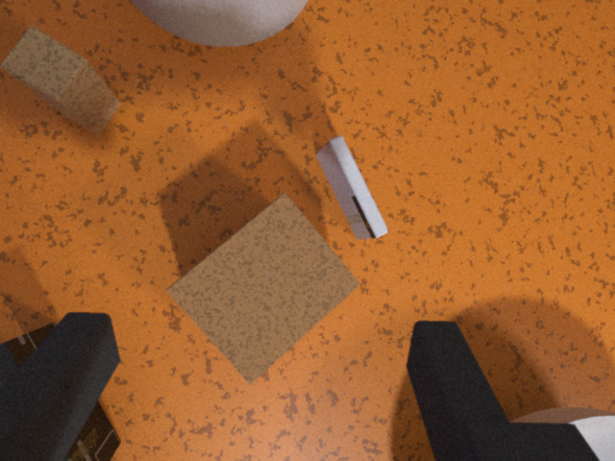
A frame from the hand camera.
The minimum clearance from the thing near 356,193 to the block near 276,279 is 2.5 centimetres.
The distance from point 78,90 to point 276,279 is 12.1 centimetres.
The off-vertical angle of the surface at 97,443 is 0°.
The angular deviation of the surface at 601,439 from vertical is 38°.
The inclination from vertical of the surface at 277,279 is 90°.
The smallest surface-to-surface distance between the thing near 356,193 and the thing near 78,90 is 11.2 centimetres.
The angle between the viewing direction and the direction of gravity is 11°.
